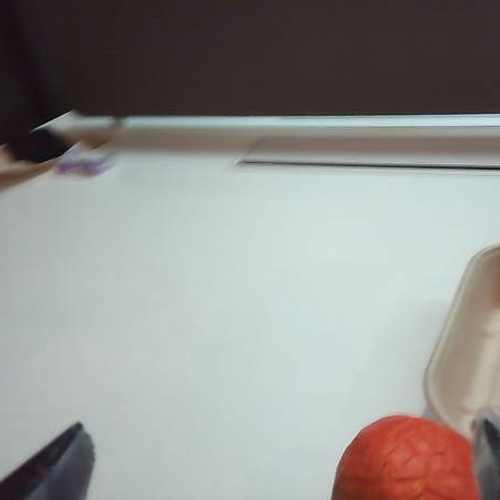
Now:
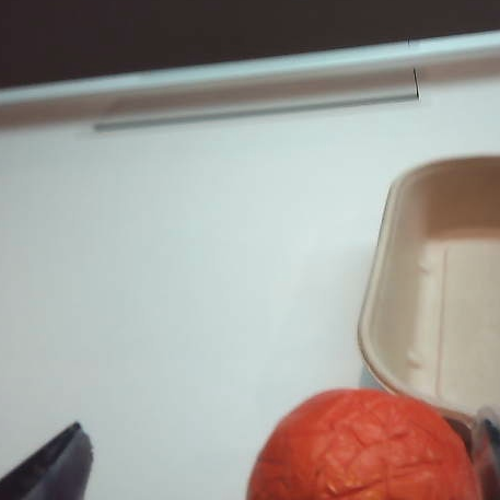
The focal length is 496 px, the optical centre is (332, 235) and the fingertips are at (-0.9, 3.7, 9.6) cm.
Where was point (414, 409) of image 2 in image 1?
[453, 438]
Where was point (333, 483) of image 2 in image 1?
[393, 472]
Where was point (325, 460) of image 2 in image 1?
[390, 458]
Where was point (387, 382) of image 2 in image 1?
[441, 419]
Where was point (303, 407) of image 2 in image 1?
[378, 423]
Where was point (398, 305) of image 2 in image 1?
[460, 361]
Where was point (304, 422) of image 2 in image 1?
[378, 433]
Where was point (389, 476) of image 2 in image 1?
[430, 476]
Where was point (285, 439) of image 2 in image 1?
[365, 441]
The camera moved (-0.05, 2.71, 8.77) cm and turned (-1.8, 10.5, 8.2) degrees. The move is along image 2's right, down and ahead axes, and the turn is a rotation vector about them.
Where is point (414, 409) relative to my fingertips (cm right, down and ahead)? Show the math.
Match in image 1: (453, 438)
Lens distortion: small
Without the rotation = (453, 438) rotated by (1.8, -10.5, -8.2) degrees = (384, 402)
Parallax in x = 384 − 414 = -30 px
Pixels from centre = 384 − 332 = 52 px
Depth = (focal length × move right − pixels from centre × move ahead) ÷ parallax = (496 × (-0.05) − 52 × 8.77) ÷ (-30) = (-24.8 − 456.04) ÷ (-30) = -480.84 ÷ (-30) = 16.0 cm
Right of the camera = (x − centre x) × depth ÷ focal length = (414 − 332) × 16.0 ÷ 496 = 2.6 cm
Down from the camera = (y − centre y) × depth ÷ focal length = (409 − 235) × 16.0 ÷ 496 = 5.6 cm
Offset = (right, down, depth) − fingertips = (2.6, 5.6, 16.0) − (-0.9, 3.7, 9.6) = (3.5, 1.9, 6.4) cm
If I closed now, would that point be between the fingertips? no
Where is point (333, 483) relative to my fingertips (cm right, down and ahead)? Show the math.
Match in image 1: (393, 472)
Lens distortion: small
Without the rotation = (393, 472) rotated by (1.8, -10.5, -8.2) degrees = (333, 446)
Parallax in y = 446 − 483 = -37 px
Pixels from centre = 446 − 235 = 211 px
Depth = (focal length × move down − pixels from centre × move ahead) ÷ parallax = (496 × 2.71 − 211 × 8.77) ÷ (-37) = (1344.16 − 1850.47) ÷ (-37) = -506.31 ÷ (-37) = 13.7 cm
Right of the camera = (x − centre x) × depth ÷ focal length = (333 − 332) × 13.7 ÷ 496 = 0.0 cm
Down from the camera = (y − centre y) × depth ÷ focal length = (483 − 235) × 13.7 ÷ 496 = 6.8 cm
Offset = (right, down, depth) − fingertips = (0.0, 6.8, 13.7) − (-0.9, 3.7, 9.6) = (0.9, 3.1, 4.1) cm
If I closed now, would that point be between the fingertips? no
